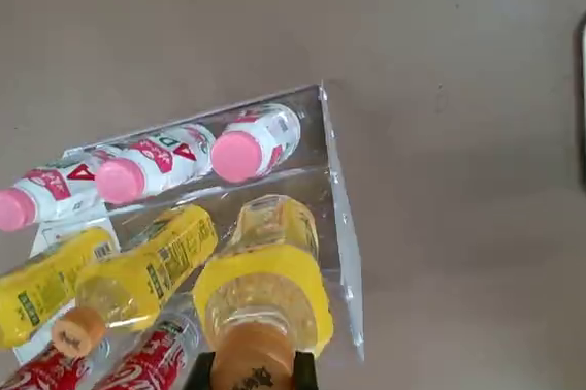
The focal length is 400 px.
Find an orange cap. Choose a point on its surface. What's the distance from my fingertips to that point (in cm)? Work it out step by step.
Where the fingertips would meet: pixel (257, 369), depth ≈ 15.6 cm
Orange cap: pixel (252, 367), depth ≈ 12.9 cm
Ahead = object depth - fingertip depth = 12.9 - 15.6 = -2.7 cm
Right of the fingertips ≈ 0.0 cm
Down from the fingertips ≈ -1.0 cm
Total distance = √(ahead² + right² + down²) = √((-2.7)² + 0.0² + (-1.0)²) = 2.9 cm
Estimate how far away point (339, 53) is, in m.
0.460
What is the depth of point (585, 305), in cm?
50.9
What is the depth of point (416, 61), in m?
0.449
